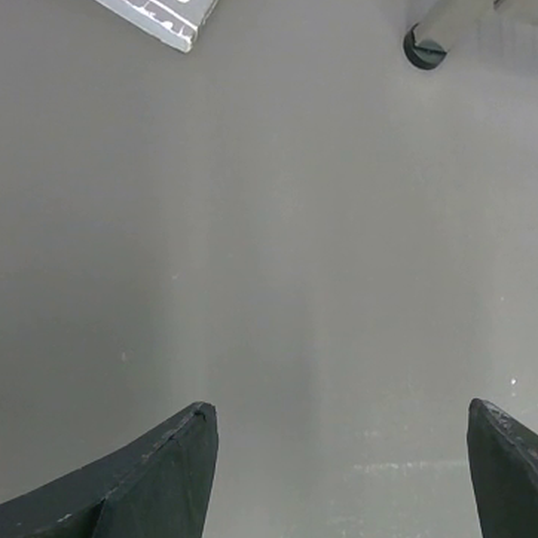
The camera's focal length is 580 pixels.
In the photo, the rack leg is found to the right of the gripper.
The gripper's remaining advance to be level with the rack leg is 0.22 m.
